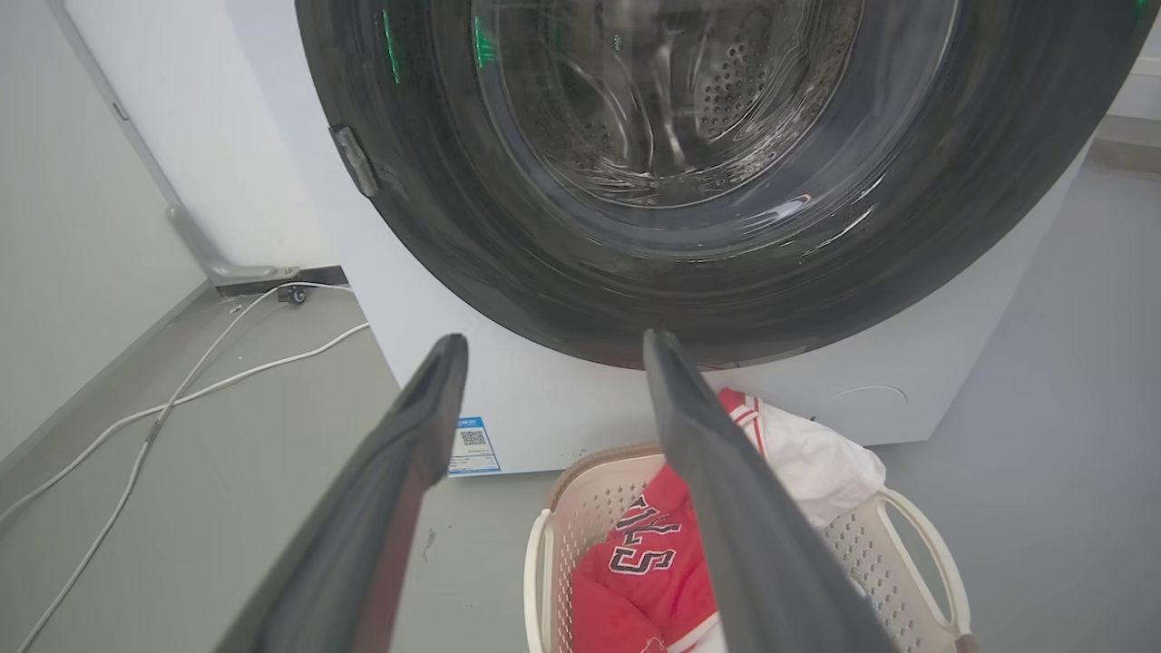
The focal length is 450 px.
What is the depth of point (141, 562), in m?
0.56
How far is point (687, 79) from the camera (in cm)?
34.7
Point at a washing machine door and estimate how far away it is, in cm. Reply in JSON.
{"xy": [726, 272], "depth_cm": 35.3}
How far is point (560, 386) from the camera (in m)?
0.47
